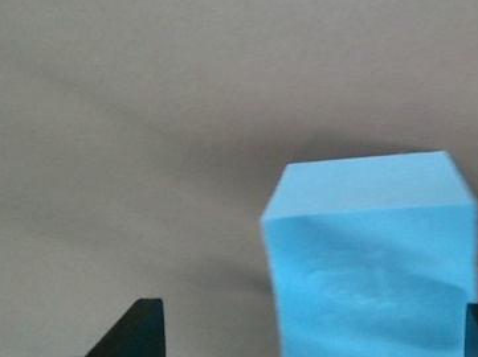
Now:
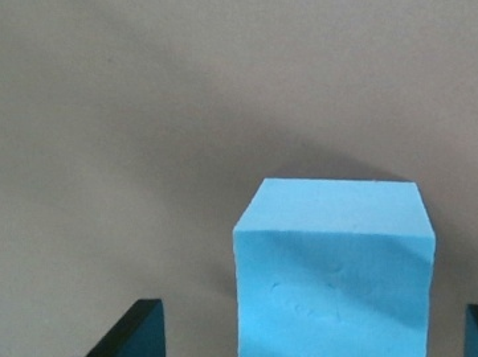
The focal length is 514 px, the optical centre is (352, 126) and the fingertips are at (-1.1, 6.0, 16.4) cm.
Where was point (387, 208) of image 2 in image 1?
[419, 179]
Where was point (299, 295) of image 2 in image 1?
[338, 279]
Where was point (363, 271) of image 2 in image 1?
[403, 247]
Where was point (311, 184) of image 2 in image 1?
[336, 165]
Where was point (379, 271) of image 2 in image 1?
[419, 245]
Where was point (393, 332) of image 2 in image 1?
[440, 308]
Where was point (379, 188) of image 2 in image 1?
[408, 160]
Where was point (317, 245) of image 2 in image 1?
[351, 226]
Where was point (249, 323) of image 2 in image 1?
[289, 311]
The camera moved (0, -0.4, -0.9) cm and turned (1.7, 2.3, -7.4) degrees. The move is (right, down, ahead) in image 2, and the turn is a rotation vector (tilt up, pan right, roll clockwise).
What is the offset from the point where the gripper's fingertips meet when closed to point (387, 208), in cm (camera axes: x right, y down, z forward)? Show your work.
In image 1: (419, 179)
Lens distortion: small
With the camera's turn undone = (419, 179) rotated by (-1.7, -2.3, 7.4) degrees = (390, 201)
Shift in y = 201 - 208 = -7 px, too small to triangulate
Estimated depth ~ 17.8 cm
Right of the camera = (x - centre x) * depth / focal length = (387 - 352) * 17.8 / 514 = 1.2 cm
Down from the camera = (y - centre y) * depth / focal length = (208 - 126) * 17.8 / 514 = 2.8 cm
From the fingertips = (right, down, depth) - fingertips = (1.2, 2.8, 17.8) - (-1.1, 6.0, 16.4) = (2.3, -3.2, 1.4) cm
Would closing now pinch that exact spot? no
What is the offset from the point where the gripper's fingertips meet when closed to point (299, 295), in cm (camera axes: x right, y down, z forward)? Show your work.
In image 1: (338, 279)
Lens distortion: small
With the camera's turn undone = (338, 279) rotated by (-1.7, -2.3, 7.4) degrees = (296, 292)
Shift in x = 296 - 299 = -3 px, too small to triangulate
Estimated depth ~ 15.6 cm
Right of the camera = (x - centre x) * depth / focal length = (299 - 352) * 15.6 / 514 = -1.6 cm
Down from the camera = (y - centre y) * depth / focal length = (295 - 126) * 15.6 / 514 = 5.1 cm
From the fingertips = (right, down, depth) - fingertips = (-1.6, 5.1, 15.6) - (-1.1, 6.0, 16.4) = (-0.5, -0.9, -0.8) cm
Would closing now pinch that exact spot? yes
